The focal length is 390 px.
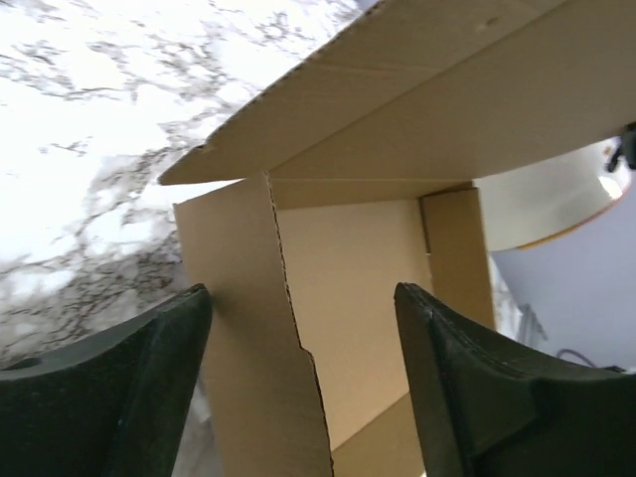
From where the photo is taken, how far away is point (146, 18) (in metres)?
0.31

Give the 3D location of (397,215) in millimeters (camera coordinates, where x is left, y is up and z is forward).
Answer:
(-72, 27, 370)

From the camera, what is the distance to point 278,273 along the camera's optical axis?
0.430ft

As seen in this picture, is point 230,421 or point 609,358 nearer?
point 230,421

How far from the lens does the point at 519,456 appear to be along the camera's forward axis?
63 millimetres

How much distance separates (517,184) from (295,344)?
1.612ft

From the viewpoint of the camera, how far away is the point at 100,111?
25.1 centimetres

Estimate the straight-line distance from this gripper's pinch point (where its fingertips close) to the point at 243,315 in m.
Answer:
0.02

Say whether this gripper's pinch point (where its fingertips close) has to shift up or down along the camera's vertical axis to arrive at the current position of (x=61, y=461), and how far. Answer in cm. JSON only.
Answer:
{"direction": "down", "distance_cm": 1.9}

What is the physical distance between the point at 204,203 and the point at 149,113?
0.17 m

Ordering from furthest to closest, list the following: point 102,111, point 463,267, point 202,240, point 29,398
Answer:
point 463,267 > point 102,111 > point 202,240 > point 29,398

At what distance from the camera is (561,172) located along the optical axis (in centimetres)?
50.4

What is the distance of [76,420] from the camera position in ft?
0.22

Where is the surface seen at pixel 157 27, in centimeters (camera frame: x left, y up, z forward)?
(13.6, 17.9, 31.9)

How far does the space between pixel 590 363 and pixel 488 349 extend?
93.1 cm

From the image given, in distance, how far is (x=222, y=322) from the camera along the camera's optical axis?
0.508ft

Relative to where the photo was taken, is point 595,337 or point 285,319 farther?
point 595,337

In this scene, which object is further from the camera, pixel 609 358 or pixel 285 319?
pixel 609 358

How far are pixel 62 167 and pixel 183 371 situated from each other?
16.9 centimetres

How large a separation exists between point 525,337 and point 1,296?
31.92 inches

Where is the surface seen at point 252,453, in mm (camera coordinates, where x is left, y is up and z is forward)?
(27, -84, 154)

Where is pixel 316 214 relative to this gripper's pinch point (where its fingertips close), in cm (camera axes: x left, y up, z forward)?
(-0.3, 4.0, 13.2)

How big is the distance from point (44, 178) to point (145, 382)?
0.18 metres

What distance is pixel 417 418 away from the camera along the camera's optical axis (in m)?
0.12

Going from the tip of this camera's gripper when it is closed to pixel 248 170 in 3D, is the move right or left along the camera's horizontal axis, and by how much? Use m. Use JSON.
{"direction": "left", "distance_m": 0.019}

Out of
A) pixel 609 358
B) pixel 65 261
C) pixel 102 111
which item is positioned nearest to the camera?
pixel 65 261

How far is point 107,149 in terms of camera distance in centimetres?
24.6
